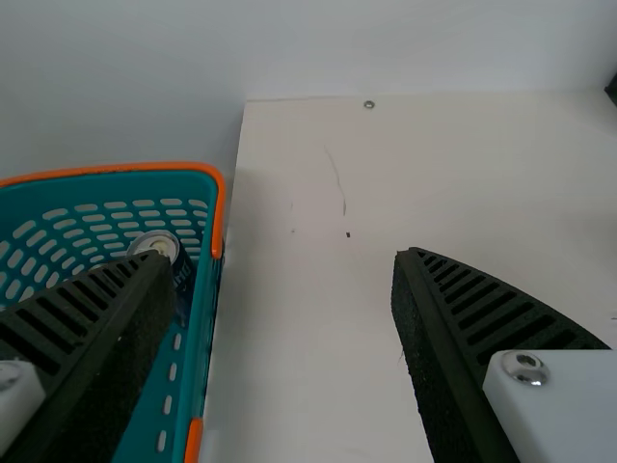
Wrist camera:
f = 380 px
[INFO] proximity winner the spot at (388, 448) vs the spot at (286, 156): the spot at (388, 448)
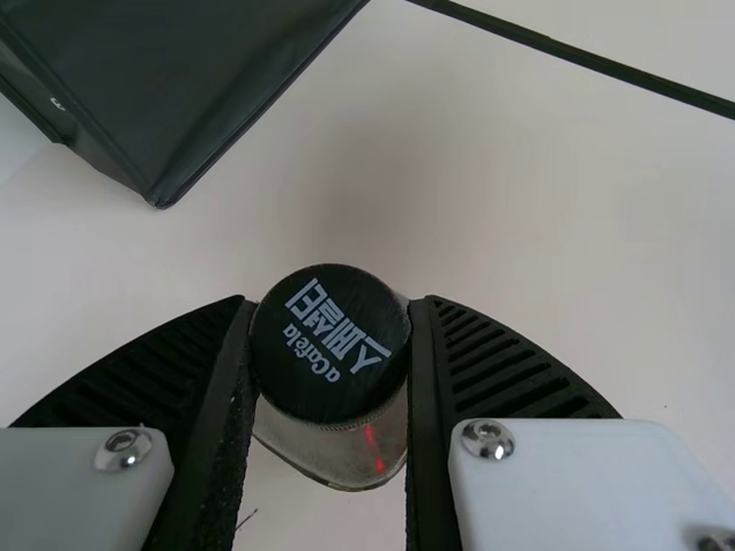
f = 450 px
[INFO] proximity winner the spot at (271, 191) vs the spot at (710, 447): the spot at (710, 447)
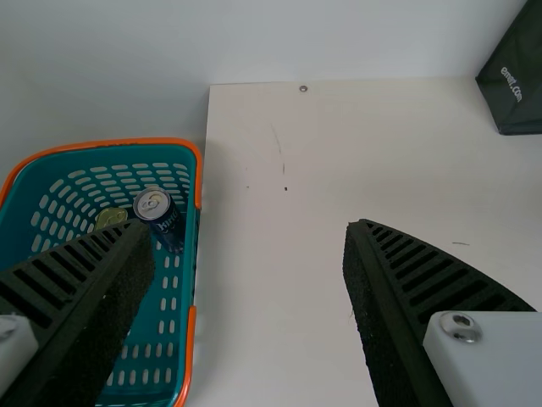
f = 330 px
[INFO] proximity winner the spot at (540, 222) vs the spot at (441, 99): the spot at (540, 222)
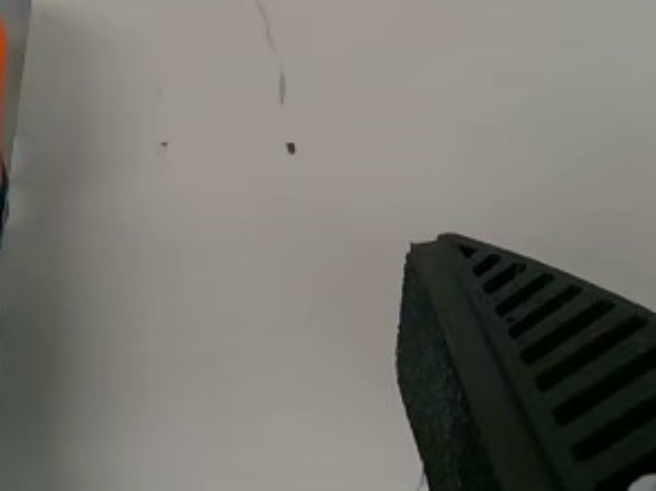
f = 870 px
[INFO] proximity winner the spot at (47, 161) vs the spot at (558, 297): the spot at (558, 297)
